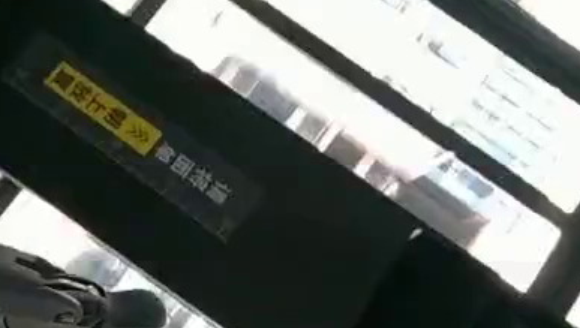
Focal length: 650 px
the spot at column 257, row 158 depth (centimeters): 49.8
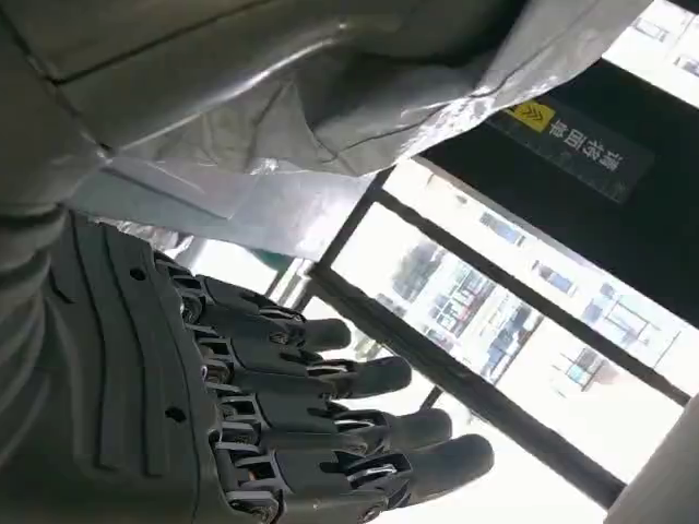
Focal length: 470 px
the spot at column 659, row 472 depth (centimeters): 218.1
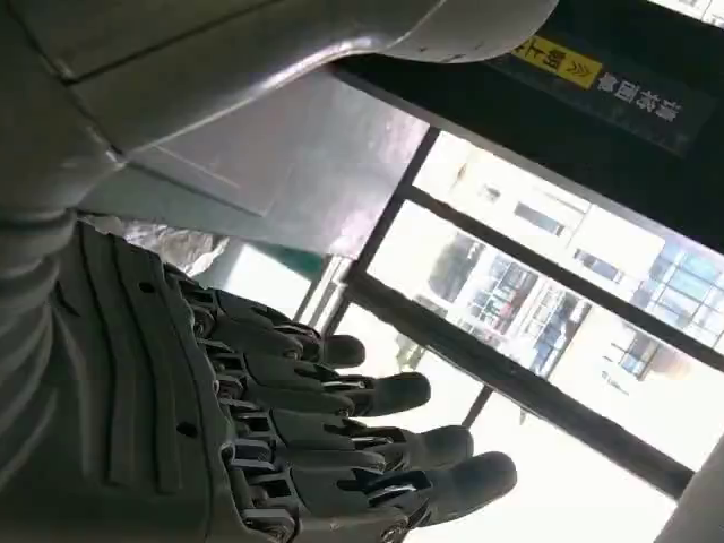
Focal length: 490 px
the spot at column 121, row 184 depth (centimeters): 34.8
